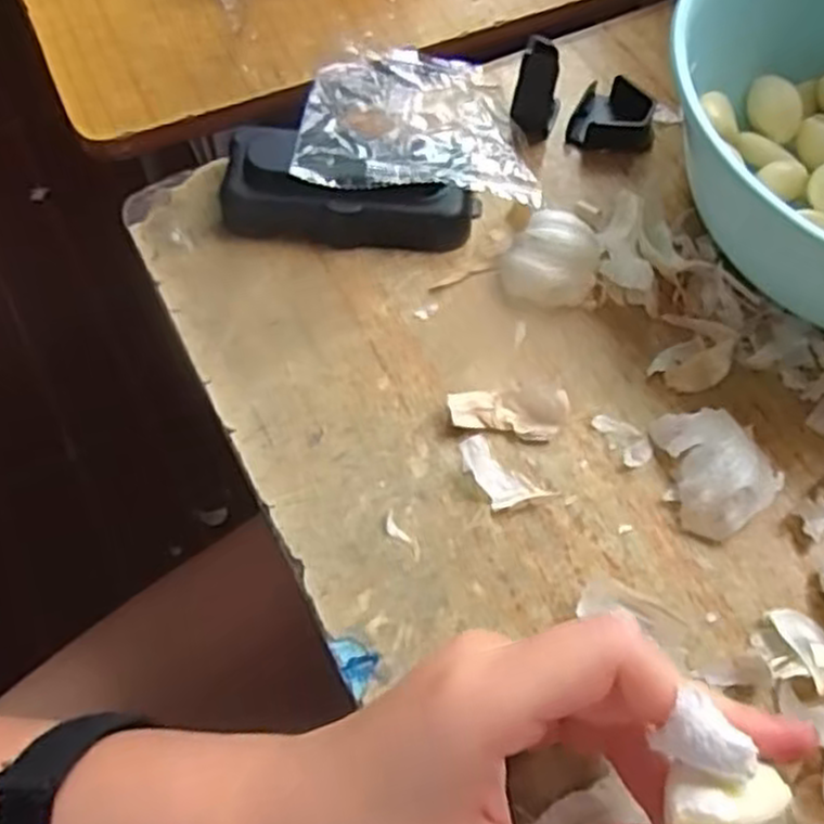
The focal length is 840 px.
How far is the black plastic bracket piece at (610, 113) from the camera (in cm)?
37.3
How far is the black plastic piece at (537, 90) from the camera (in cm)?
36.4
